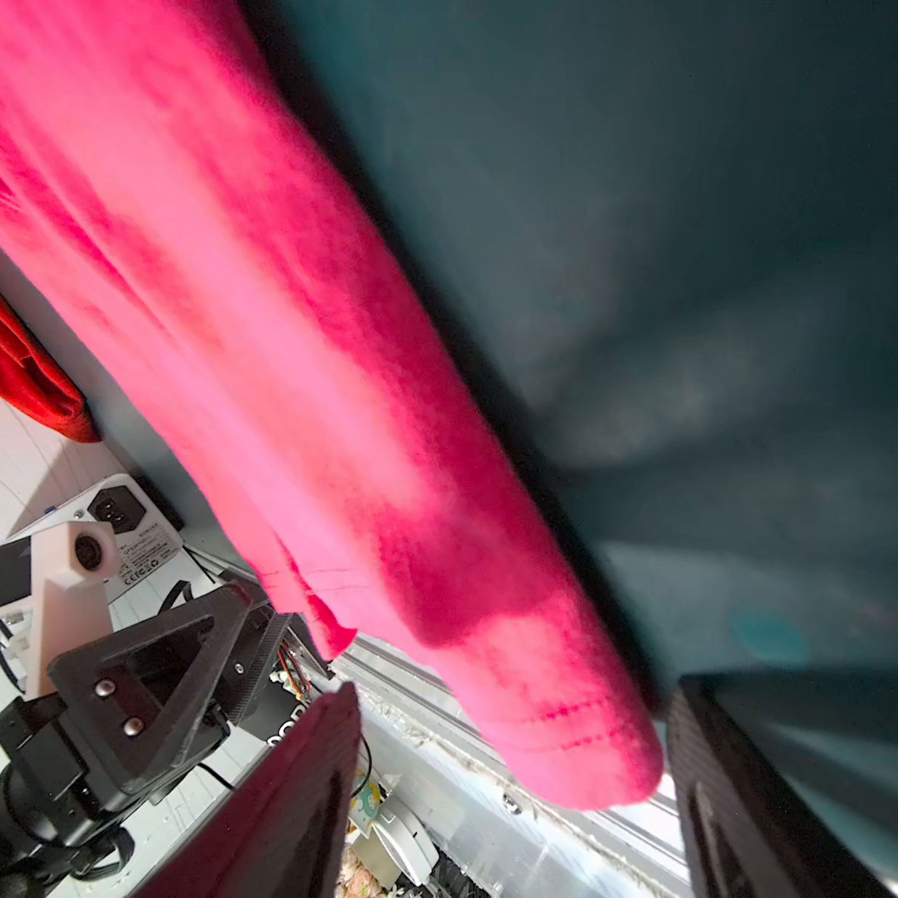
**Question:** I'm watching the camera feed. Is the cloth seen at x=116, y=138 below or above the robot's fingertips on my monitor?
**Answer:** above

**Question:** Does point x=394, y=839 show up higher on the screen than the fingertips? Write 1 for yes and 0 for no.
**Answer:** 0

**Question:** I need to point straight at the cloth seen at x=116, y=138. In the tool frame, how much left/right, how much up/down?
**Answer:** left 5.8 centimeters / up 9.2 centimeters

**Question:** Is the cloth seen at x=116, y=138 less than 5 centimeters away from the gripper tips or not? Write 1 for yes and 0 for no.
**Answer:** 0

